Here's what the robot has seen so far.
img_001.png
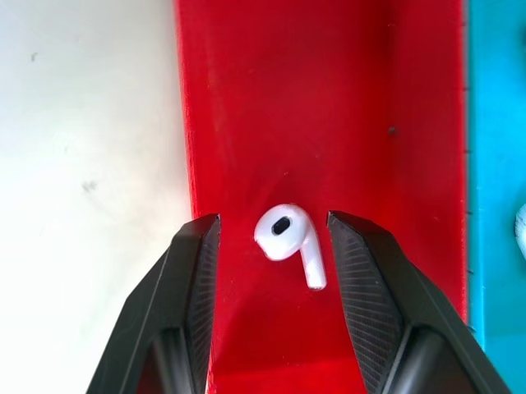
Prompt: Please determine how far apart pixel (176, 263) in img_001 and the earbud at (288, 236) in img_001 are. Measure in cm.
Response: 4.8 centimeters

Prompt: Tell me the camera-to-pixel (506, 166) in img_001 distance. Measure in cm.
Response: 11.9 centimeters

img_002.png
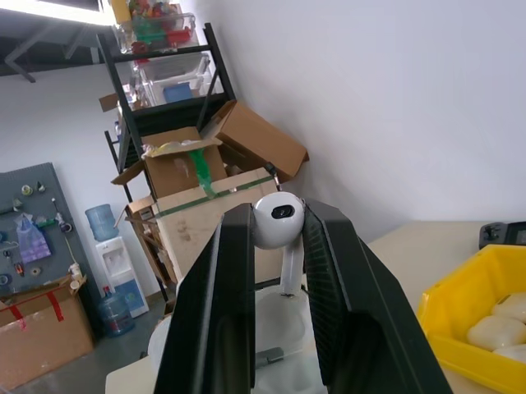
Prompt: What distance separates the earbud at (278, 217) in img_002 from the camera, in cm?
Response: 9.6 centimeters

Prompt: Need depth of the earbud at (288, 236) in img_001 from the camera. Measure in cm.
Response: 10.9 centimeters

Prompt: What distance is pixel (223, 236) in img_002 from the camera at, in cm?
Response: 7.3 centimeters

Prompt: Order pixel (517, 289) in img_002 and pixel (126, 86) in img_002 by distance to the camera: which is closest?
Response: Pixel (517, 289) in img_002

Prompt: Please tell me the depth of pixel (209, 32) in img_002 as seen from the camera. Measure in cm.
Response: 130.7 centimeters

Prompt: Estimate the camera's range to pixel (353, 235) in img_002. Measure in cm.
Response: 7.2 centimeters

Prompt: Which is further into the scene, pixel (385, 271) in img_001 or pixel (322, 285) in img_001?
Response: Pixel (322, 285) in img_001

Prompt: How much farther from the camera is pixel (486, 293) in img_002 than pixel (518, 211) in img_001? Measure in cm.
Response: 28.2 centimeters

